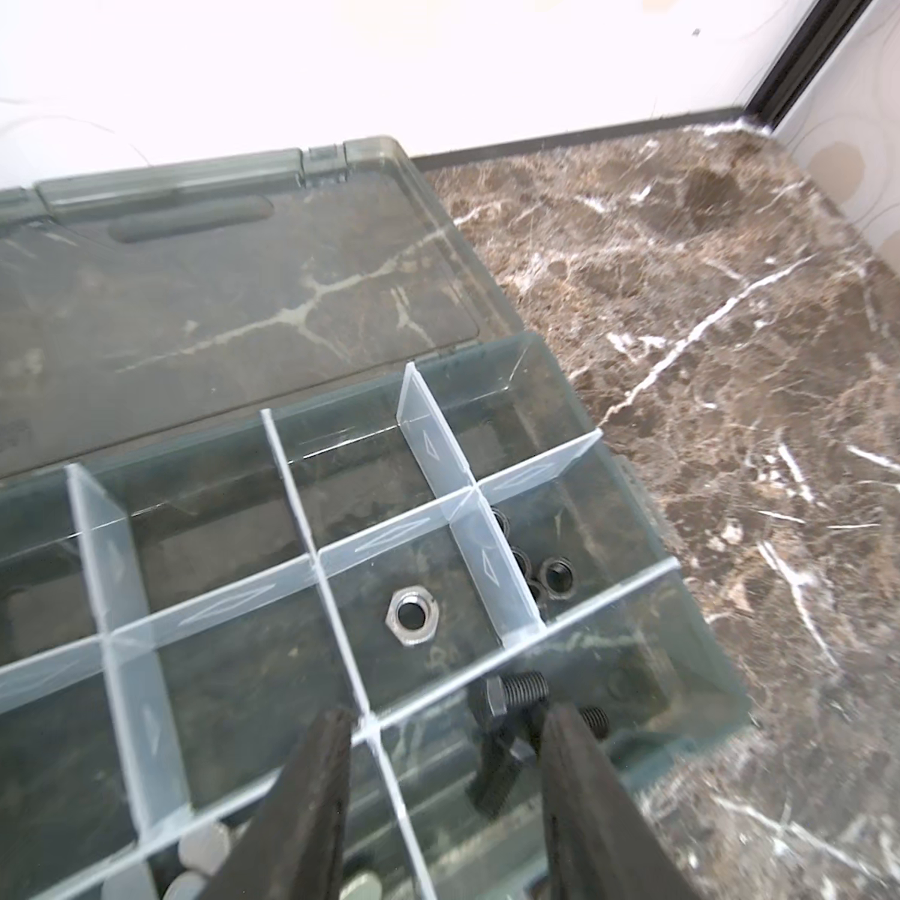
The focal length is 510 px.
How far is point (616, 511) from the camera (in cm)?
25.3
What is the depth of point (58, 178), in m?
0.316
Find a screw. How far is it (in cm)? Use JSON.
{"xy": [503, 695], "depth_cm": 21.9}
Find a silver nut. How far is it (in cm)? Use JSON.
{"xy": [413, 595], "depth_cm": 24.2}
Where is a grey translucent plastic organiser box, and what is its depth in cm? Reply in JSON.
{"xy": [33, 779], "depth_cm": 19.5}
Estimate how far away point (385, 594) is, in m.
0.249
